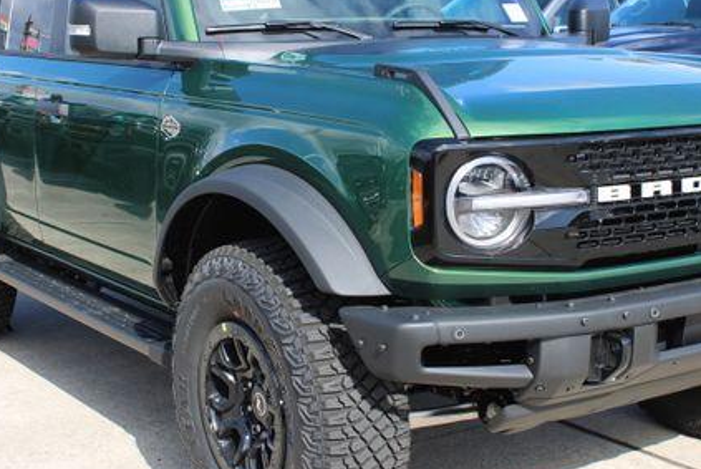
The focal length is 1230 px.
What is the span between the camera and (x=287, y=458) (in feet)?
10.7

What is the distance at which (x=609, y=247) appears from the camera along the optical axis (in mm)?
3100

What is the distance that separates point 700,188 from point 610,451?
137 centimetres

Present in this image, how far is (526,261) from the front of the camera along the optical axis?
3.00 m

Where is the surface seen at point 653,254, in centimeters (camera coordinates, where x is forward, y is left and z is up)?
(324, -80, -5)

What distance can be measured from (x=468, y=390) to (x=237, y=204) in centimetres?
89

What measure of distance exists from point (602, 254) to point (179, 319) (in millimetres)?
1279

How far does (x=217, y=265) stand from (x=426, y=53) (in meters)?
0.95

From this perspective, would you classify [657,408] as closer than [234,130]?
No

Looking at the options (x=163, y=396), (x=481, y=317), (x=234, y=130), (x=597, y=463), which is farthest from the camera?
(x=163, y=396)

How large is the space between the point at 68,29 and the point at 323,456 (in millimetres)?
2317

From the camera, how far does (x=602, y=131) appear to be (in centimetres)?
307

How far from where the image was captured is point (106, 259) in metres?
4.37

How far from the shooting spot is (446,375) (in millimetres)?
2935

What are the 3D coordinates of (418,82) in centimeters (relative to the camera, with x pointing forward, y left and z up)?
(305, -17, 38)

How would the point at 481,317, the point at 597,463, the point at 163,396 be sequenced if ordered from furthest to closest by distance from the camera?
the point at 163,396, the point at 597,463, the point at 481,317

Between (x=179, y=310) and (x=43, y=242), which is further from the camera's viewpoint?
(x=43, y=242)

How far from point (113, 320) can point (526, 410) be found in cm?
172

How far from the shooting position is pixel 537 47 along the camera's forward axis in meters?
4.09

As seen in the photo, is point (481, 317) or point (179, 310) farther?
point (179, 310)

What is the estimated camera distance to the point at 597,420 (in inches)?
182

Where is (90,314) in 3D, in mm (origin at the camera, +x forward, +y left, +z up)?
(4372, 917, -280)

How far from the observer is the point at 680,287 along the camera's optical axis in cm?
323
